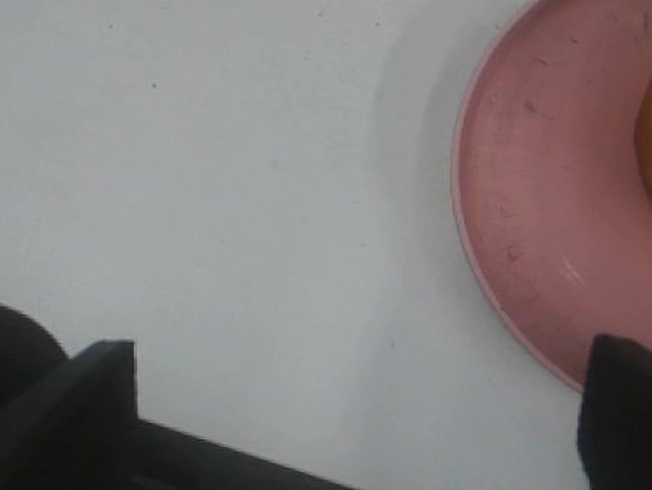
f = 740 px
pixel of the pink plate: (554, 200)
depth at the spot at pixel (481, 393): 0.312m
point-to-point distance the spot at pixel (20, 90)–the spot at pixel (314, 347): 0.167m
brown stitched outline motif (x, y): not in this picture
